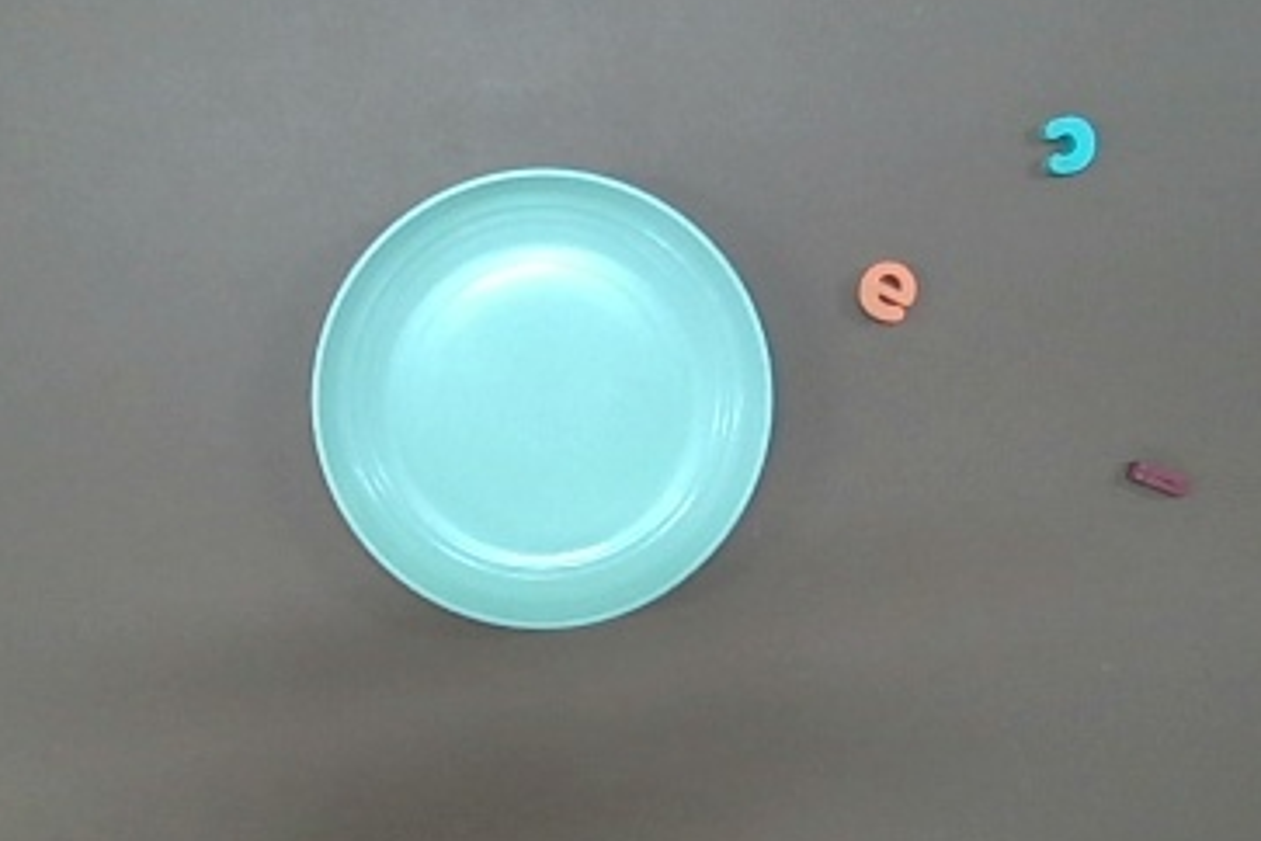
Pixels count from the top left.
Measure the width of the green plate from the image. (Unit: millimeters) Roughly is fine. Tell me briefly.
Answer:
196mm or so.
